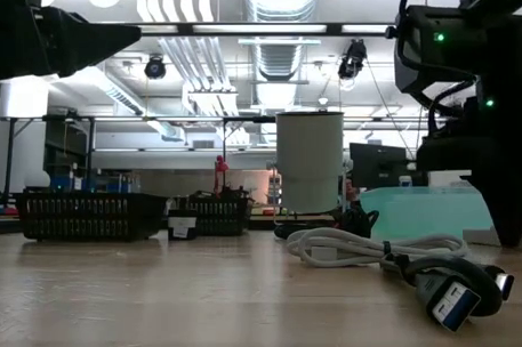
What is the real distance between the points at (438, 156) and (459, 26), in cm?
11.5
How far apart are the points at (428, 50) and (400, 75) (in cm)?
3.9
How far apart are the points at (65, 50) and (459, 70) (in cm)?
36.0
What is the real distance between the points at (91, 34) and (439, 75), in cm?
33.4
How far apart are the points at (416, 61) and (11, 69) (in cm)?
38.9
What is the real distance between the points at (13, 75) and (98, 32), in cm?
10.4
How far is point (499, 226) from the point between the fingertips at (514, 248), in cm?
2.4
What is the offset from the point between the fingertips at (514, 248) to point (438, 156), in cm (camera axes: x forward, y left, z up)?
-3.5, 8.7, 8.4
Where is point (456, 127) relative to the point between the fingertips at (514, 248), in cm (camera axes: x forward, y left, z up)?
2.9, 4.0, 11.6
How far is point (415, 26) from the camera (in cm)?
32.4
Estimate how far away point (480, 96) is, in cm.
34.8
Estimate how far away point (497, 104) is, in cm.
33.2
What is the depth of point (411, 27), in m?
0.331
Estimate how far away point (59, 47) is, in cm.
34.9
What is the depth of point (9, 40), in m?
0.308
